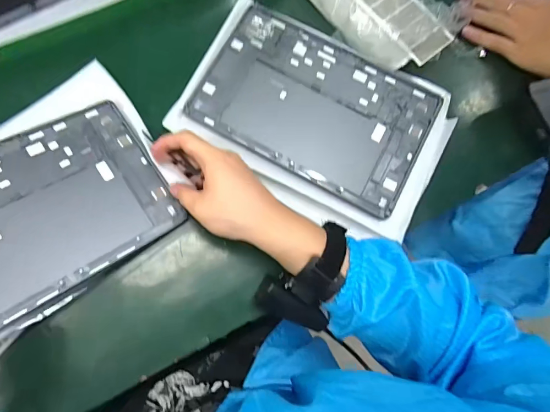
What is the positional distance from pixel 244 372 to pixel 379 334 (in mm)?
188

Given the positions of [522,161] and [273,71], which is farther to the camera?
[522,161]

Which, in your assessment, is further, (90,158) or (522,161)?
(522,161)

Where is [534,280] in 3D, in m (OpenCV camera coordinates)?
(0.449, 0.130, 0.732)

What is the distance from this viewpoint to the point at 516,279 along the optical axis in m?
0.73

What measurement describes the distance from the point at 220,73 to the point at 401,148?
0.23m

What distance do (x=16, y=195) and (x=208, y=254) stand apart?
0.20 metres

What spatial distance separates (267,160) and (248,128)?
0.04m

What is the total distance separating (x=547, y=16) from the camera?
458 mm

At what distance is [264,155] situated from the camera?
1.354 ft

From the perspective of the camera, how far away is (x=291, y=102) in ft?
1.44

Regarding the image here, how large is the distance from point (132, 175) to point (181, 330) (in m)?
0.17

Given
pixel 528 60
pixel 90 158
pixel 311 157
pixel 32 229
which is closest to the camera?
pixel 32 229

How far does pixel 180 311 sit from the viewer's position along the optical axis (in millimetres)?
382

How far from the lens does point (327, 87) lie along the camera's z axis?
1.471 ft

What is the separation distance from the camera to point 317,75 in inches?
17.74

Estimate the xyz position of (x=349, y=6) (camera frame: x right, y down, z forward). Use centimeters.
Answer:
(8.3, -23.5, 44.6)

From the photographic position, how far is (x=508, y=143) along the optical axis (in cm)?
50.0

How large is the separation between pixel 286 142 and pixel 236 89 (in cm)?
8.6

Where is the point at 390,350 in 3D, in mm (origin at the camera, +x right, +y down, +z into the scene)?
(99, 128, 350)

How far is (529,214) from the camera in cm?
62.2

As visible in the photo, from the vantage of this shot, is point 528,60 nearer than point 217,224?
No

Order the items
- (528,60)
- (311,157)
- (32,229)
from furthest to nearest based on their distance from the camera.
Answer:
1. (528,60)
2. (311,157)
3. (32,229)
